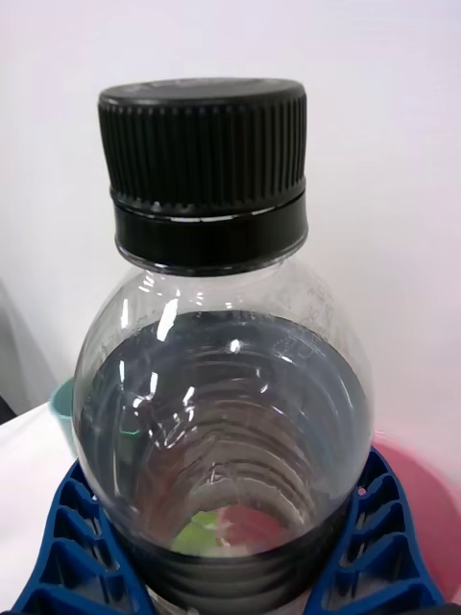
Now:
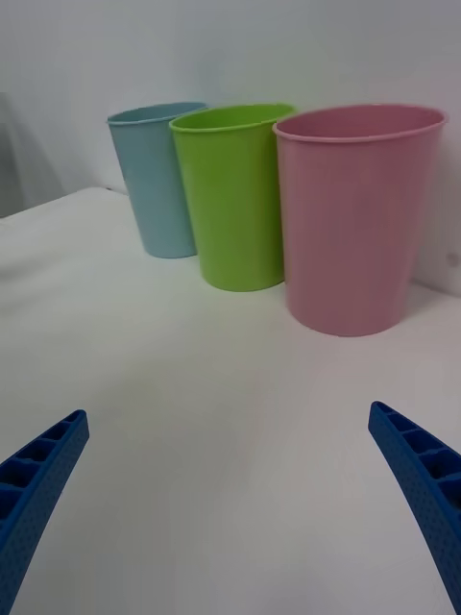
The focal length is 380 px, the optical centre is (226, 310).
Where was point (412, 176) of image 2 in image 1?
out of view
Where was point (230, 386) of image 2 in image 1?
out of view
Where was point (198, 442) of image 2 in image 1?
out of view
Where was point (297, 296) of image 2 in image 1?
out of view
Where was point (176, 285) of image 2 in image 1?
out of view
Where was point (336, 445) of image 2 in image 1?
out of view
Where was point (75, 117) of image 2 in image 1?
[56, 325]
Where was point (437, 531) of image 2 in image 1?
on the gripper
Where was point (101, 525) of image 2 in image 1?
out of view
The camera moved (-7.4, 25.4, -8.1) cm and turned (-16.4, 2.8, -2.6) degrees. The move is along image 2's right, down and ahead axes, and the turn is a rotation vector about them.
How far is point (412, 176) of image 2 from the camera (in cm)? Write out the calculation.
Same point in image 1: out of view, so can't triangulate
Depth: about 33.4 cm
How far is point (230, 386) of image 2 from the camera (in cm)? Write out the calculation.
Same point in image 1: out of view, so can't triangulate
Depth: about 39.9 cm
